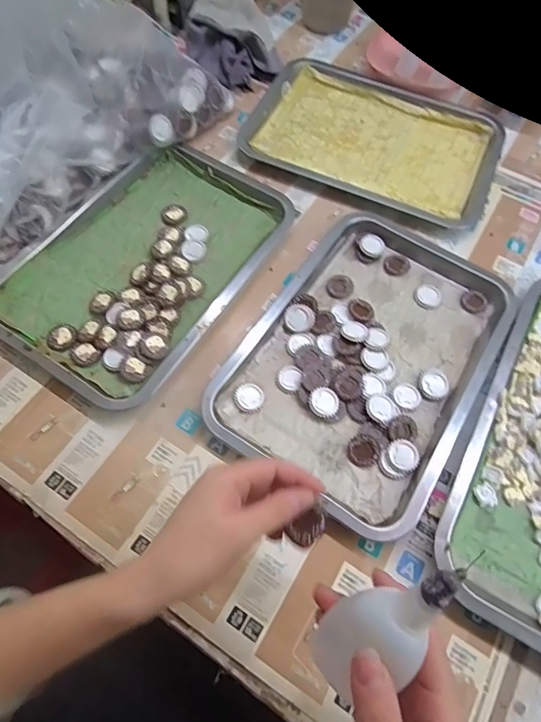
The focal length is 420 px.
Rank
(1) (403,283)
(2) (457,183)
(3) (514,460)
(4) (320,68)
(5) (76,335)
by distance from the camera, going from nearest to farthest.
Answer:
(3) (514,460), (5) (76,335), (1) (403,283), (2) (457,183), (4) (320,68)

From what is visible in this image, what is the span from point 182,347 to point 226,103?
1.182 feet

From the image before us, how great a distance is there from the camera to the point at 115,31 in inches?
17.97

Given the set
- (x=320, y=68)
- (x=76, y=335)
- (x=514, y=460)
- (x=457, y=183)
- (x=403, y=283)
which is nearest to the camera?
(x=514, y=460)

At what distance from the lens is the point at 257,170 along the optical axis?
1.774ft

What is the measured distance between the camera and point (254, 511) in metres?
0.257

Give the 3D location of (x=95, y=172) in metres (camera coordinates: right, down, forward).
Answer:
(-0.199, -0.213, 0.481)

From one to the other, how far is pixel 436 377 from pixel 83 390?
338 mm

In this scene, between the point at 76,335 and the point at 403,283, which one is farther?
the point at 403,283

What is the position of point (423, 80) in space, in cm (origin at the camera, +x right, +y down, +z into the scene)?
(22.1, -40.4, 61.2)

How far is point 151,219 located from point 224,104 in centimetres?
19.7

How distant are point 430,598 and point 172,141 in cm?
52.3

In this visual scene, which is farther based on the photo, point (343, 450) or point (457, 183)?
point (457, 183)

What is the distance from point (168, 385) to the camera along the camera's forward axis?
16.26 inches

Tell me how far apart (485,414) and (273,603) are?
247 mm

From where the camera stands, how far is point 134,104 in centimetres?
46.9

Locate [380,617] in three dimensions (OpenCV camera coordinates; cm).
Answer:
(5.2, 12.1, 20.0)

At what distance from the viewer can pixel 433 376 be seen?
41.6 centimetres

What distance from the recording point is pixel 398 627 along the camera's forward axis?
0.193m

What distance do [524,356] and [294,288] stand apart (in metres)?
0.236

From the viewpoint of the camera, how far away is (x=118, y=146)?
18.38 inches

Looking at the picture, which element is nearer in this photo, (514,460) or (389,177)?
(514,460)

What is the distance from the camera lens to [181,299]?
0.438 meters
